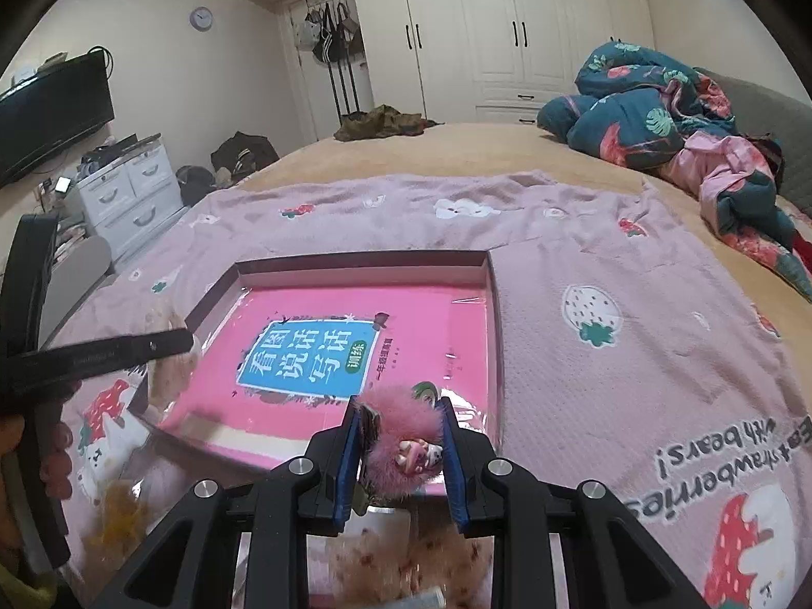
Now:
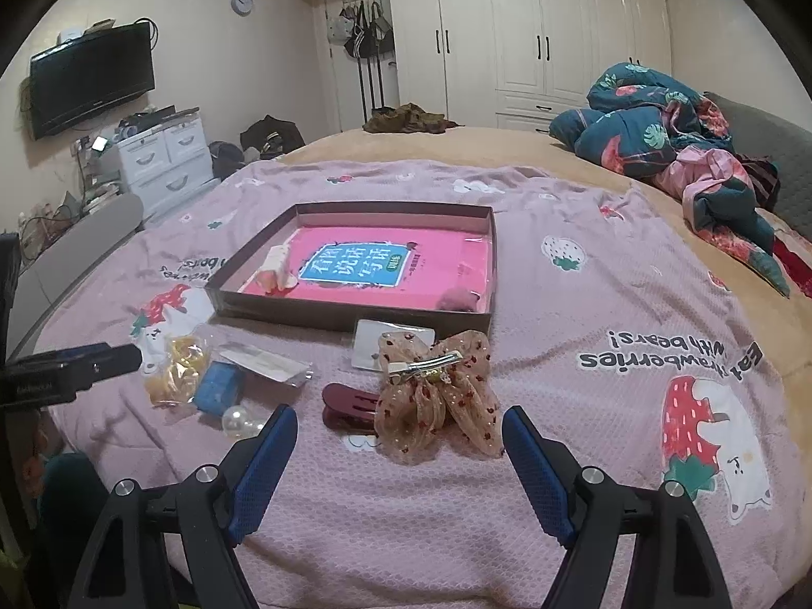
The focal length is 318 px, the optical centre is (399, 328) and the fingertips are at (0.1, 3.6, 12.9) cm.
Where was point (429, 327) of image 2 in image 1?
[403, 508]
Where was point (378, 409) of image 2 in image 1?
out of view
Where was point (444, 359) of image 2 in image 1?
[418, 603]
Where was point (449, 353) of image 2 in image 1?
[424, 591]
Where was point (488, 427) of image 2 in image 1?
out of view
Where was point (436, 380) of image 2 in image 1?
out of view
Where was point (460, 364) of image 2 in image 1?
out of view
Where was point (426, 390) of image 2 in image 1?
out of view
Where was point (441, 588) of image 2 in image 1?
out of view
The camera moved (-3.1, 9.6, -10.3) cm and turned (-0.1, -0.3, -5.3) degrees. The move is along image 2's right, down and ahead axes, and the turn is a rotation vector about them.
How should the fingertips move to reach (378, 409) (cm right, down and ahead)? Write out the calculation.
Same point in image 1: out of view, so can't triangulate
Depth by eye: about 19.8 cm
Right of the camera: about -1.4 cm
Down from the camera: about 5.2 cm
Offset = (right, down, depth) - fingertips = (-1.4, 5.2, 19.8) - (0.1, 3.6, 12.9) = (-1.5, 1.6, 6.9) cm
Would closing now pinch that exact spot? no
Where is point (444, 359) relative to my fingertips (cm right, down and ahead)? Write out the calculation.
Same point in image 1: (418, 603)
Lens distortion: too large to triangulate
Depth by eye: about 19.7 cm
Right of the camera = (x - centre x) * depth / focal length = (444 - 399) * 19.7 / 318 = 2.8 cm
Down from the camera = (y - centre y) * depth / focal length = (359 - 328) * 19.7 / 318 = 1.9 cm
Offset = (right, down, depth) - fingertips = (2.8, 1.9, 19.7) - (0.1, 3.6, 12.9) = (2.7, -1.7, 6.8) cm
Would closing now pinch that exact spot? no
